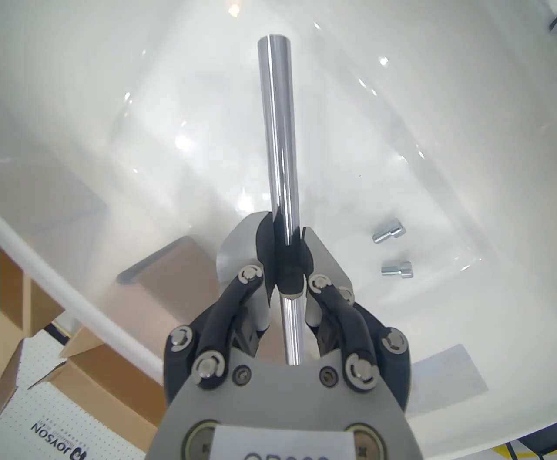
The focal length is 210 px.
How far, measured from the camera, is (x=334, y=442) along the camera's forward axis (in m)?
0.046

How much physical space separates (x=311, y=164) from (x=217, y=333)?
12.0cm

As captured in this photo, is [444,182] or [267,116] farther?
[444,182]

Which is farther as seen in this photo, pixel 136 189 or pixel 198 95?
pixel 136 189

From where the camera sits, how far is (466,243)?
0.146m

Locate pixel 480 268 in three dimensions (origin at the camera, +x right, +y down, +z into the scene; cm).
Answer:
(15.7, 2.9, 15.2)

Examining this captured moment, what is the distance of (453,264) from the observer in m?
0.155

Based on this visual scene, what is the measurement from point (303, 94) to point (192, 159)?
0.094 meters

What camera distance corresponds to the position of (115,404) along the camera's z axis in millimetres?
346

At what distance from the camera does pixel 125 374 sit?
0.246m

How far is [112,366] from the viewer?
0.794ft

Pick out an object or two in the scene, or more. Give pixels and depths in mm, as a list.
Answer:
- polished steel rod (279, 130): 109 mm

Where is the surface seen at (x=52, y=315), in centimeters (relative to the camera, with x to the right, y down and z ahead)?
(-28.6, 10.7, 24.2)

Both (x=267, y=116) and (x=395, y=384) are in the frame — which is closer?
(x=395, y=384)

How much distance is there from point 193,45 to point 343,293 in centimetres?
17.4

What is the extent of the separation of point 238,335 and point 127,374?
0.918ft

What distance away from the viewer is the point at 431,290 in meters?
0.168

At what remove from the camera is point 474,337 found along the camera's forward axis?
0.179 meters
